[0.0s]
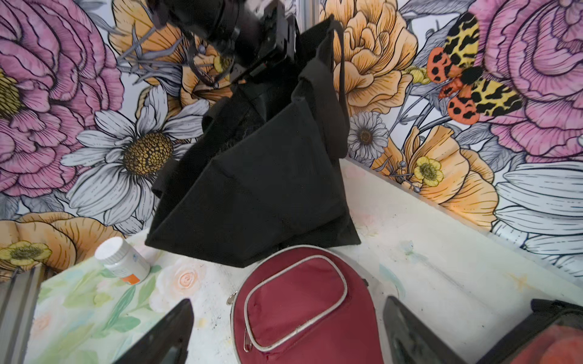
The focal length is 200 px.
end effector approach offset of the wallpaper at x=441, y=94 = 34.5 centimetres
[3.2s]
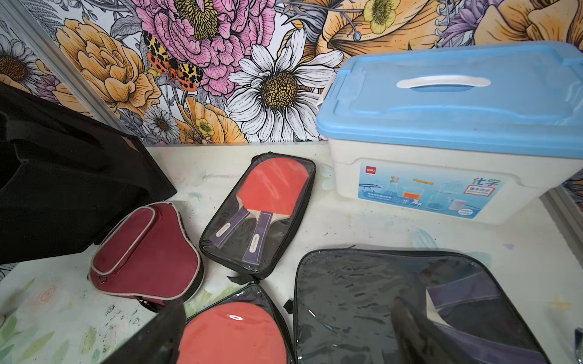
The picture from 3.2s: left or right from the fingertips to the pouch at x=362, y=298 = Right
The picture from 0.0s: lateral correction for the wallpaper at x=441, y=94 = Right
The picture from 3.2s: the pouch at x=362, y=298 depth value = 29.2 centimetres
